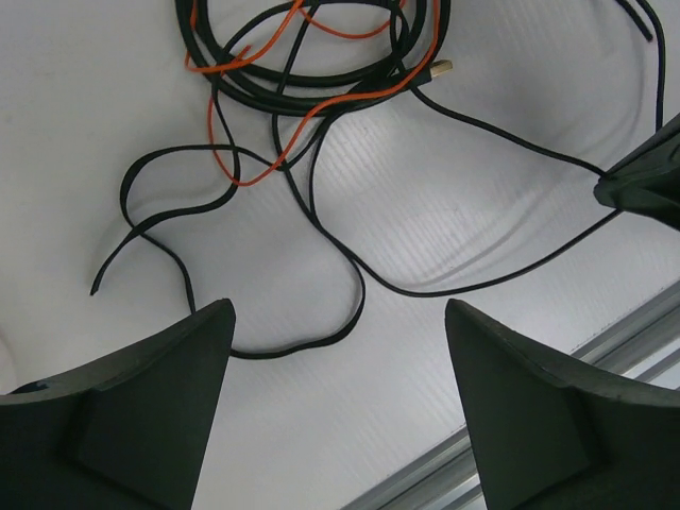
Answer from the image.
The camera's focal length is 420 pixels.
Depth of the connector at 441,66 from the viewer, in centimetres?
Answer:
From where the picture was taken, the connector at 441,66 is about 22.2 centimetres away.
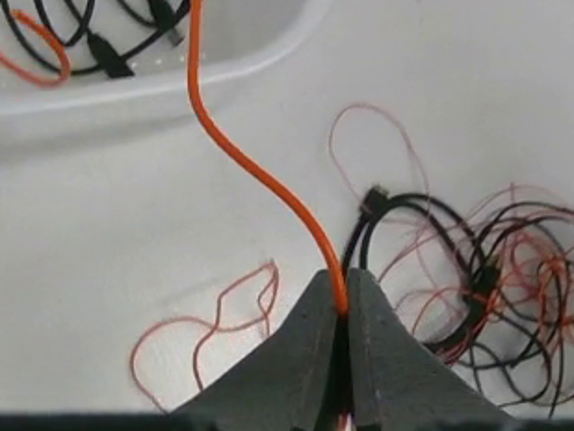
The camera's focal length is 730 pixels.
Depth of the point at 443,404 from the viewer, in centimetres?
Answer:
From where the picture was taken, the point at 443,404 is about 8.0 centimetres away.
